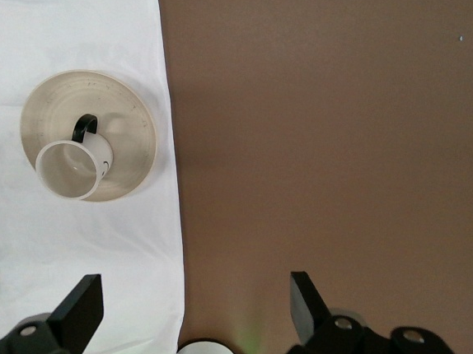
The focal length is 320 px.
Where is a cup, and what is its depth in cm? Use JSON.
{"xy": [72, 167], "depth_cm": 57.1}
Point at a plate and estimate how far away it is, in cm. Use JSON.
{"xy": [70, 95], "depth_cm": 53.2}
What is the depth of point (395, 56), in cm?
51.8
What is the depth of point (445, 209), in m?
0.60
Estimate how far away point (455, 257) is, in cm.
63.7
